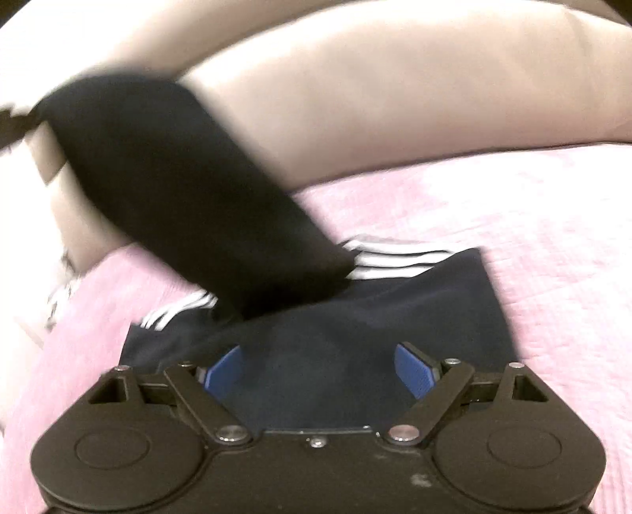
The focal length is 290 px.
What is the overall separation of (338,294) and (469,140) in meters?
0.395

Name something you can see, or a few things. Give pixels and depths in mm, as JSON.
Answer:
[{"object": "navy hoodie", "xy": [356, 316], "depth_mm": 253}, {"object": "pink bedspread", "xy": [533, 237], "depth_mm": 268}]

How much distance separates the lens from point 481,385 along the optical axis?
79 millimetres

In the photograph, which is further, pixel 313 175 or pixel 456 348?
pixel 313 175

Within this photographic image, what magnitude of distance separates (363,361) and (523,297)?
162 mm

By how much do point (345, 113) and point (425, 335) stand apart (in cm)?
40.2

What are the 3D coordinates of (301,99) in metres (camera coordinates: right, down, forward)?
(-0.033, -0.302, 0.448)

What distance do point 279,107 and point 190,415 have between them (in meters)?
0.515

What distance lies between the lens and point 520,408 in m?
0.055

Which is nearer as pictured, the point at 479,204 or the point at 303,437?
the point at 303,437

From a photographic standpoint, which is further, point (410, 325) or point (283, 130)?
point (283, 130)

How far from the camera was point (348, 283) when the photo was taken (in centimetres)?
30.6

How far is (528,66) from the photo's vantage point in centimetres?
35.0

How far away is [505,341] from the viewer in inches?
7.32

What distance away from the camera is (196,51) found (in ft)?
1.471

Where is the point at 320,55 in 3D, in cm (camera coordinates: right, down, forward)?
(0.1, -37.8, 40.8)

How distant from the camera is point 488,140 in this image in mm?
436

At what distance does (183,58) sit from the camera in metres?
0.456
